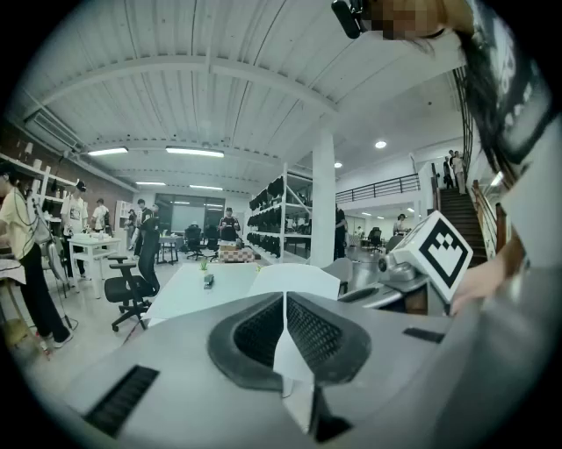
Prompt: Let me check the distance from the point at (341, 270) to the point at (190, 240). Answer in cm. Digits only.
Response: 442.6

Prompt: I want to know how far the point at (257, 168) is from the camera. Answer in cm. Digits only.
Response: 384.0

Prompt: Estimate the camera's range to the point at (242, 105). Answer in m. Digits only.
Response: 1.576

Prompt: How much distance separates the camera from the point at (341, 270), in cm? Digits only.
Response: 133.9

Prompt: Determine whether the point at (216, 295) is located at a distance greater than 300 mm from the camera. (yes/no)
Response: Yes

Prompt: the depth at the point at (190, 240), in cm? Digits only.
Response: 380.9

